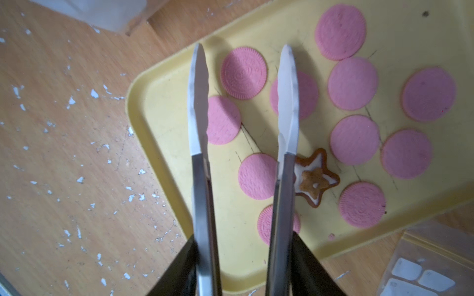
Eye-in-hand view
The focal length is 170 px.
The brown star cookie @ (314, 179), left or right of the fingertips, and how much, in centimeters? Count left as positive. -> -6.4
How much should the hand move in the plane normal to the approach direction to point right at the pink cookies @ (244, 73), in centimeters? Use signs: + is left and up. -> [-0.2, 7.6]
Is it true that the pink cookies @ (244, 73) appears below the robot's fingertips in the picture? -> no
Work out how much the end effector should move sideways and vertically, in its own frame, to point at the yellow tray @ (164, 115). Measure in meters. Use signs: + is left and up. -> [0.075, 0.041]
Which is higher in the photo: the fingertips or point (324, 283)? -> the fingertips
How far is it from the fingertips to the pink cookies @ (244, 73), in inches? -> 5.0
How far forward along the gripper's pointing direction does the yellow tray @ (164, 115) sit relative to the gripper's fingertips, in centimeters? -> 9.5
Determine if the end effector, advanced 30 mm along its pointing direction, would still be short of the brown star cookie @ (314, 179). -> yes
